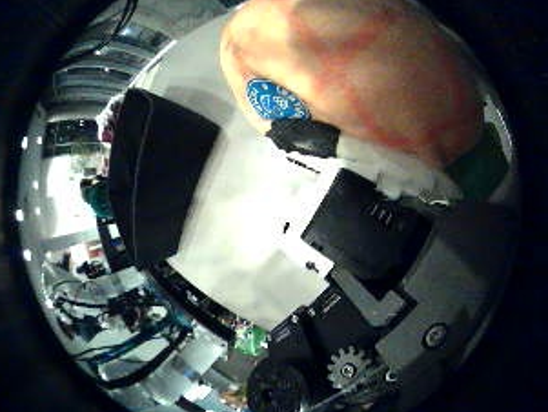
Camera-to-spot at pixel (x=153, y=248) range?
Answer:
Somewhere near 25.2 centimetres.
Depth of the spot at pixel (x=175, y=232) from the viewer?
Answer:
30.1 centimetres.
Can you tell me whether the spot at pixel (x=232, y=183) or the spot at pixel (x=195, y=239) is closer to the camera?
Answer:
The spot at pixel (x=232, y=183) is closer.
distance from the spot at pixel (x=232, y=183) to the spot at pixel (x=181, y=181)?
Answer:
I'd say 10.3 centimetres.
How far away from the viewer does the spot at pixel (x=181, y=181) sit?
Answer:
I'd say 22.9 centimetres.
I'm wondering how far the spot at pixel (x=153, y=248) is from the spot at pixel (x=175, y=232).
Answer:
Somewhere around 7.1 centimetres.
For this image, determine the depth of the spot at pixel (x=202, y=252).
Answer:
Roughly 30.9 centimetres.
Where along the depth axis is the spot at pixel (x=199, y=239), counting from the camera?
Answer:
Somewhere near 30.6 centimetres.
